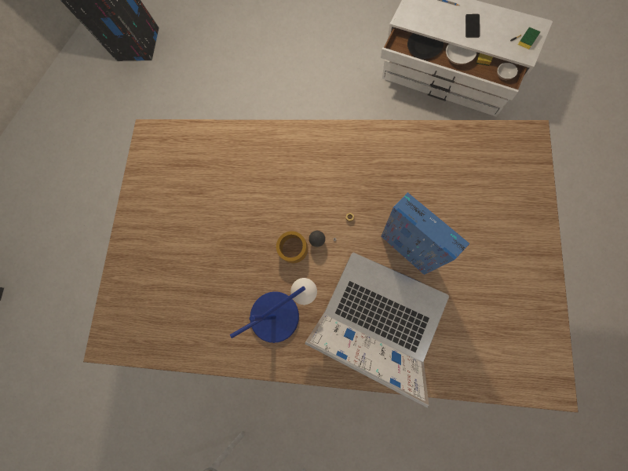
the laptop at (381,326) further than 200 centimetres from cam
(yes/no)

No

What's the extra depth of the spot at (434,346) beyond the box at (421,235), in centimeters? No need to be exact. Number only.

20

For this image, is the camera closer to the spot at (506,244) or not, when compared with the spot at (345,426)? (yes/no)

Yes

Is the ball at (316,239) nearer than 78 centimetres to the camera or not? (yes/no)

No

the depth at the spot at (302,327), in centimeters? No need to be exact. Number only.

102

